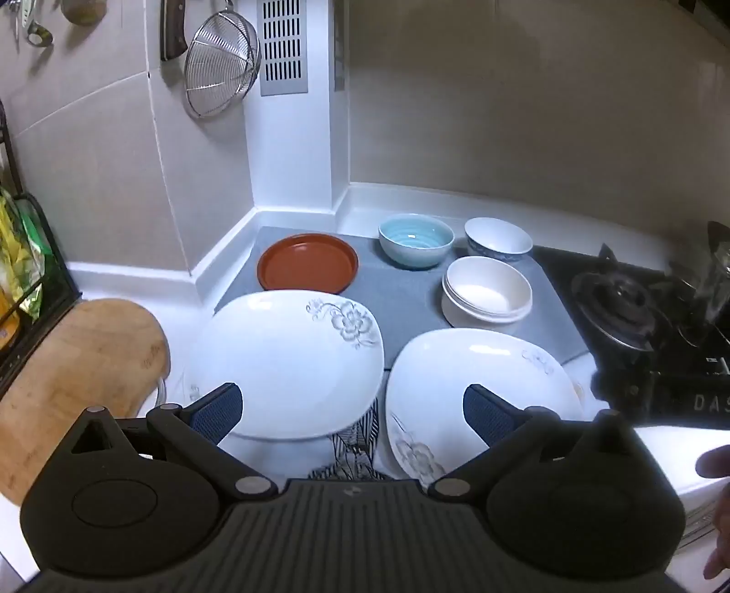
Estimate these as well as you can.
<question>So how far away from us is the brown dish located at <308, 264> in this picture, in m?</question>
<answer>0.493 m</answer>
<question>closer one? the grey mat located at <405, 296> / the patterned mat located at <360, 433></question>
<answer>the patterned mat</answer>
<question>Pick the farther one: the cream bowl located at <486, 292> or pixel <591, 218>.</question>
<answer>pixel <591, 218></answer>
<question>Which one is less deep in the scene, the blue-rimmed bowl located at <497, 239> or pixel <238, 379>?</question>
<answer>pixel <238, 379></answer>
<question>the depth at the wooden board located at <78, 370>, in m?</question>
<answer>0.327 m</answer>
<question>What's the distance from my viewpoint to pixel <447, 57>, in m?</question>
<answer>0.474 m</answer>
<question>How far is the blue-rimmed bowl located at <497, 239> located from the wooden board located at <78, 370>, in m?</question>
<answer>0.646 m</answer>
